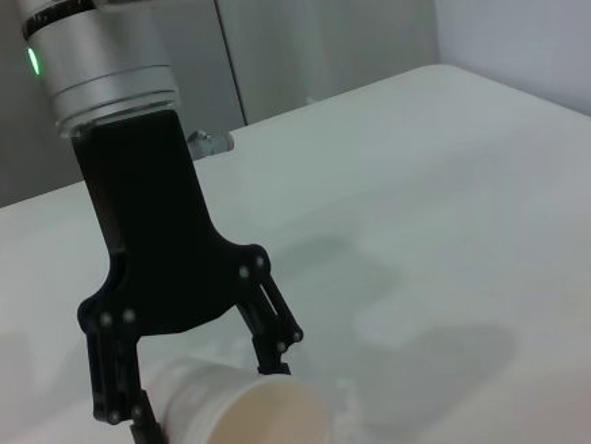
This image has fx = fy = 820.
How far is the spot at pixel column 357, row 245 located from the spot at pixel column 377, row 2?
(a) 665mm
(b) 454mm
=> (a)
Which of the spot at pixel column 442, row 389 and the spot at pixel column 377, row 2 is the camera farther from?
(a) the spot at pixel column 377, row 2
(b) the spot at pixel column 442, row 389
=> (a)
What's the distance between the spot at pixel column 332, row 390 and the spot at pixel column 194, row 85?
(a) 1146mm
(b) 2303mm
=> (a)
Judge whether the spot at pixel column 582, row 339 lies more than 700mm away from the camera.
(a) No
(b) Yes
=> (a)
